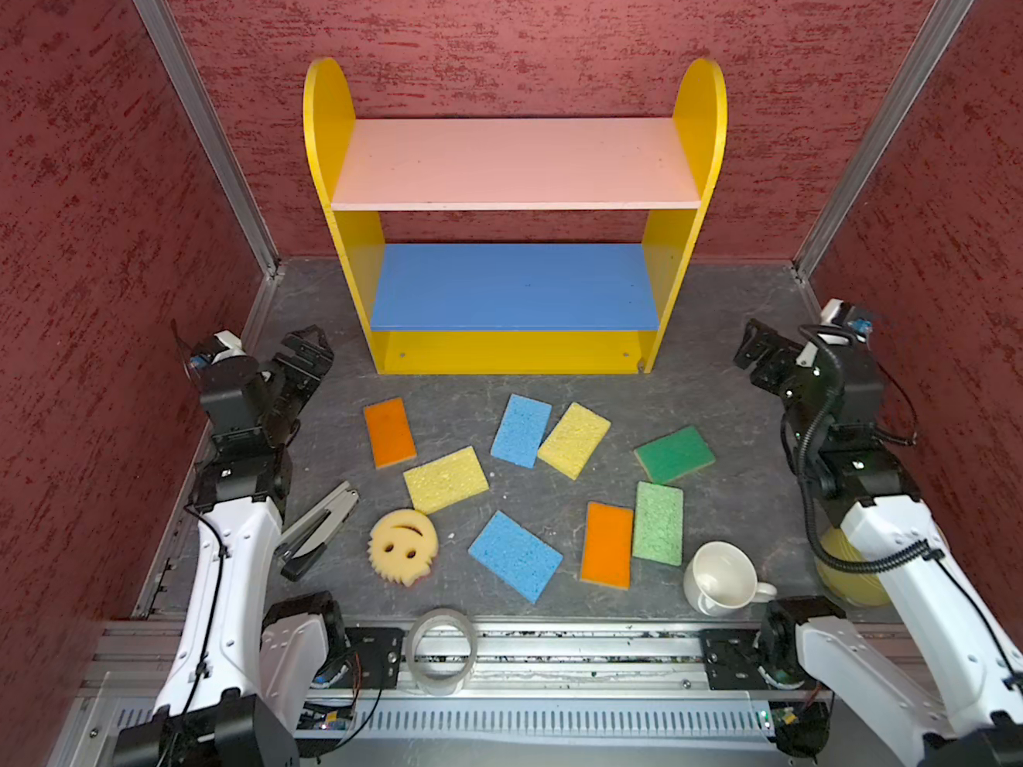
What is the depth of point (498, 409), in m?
1.000
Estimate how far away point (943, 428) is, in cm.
87.5
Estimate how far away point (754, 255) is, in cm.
127.7
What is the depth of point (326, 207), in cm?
74.1
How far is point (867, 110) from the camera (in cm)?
99.9
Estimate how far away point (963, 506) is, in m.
0.843
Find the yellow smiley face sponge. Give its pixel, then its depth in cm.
(406, 535), 82.7 cm
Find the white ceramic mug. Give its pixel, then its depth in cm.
(718, 575), 81.7 cm
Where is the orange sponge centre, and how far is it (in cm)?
(607, 537), 85.0 cm
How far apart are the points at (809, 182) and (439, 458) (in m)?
0.891
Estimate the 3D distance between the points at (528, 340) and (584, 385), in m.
0.141
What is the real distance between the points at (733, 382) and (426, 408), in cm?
57.5
